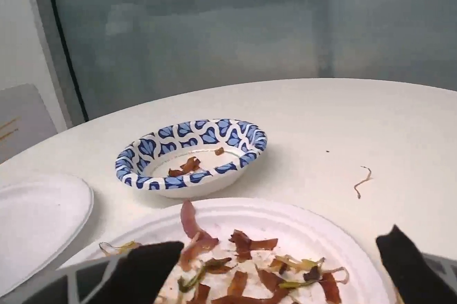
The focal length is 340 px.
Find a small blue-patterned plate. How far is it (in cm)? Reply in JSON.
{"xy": [225, 145], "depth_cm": 47.4}
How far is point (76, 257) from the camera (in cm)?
26.9
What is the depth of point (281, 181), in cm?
39.2
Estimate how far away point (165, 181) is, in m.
0.330
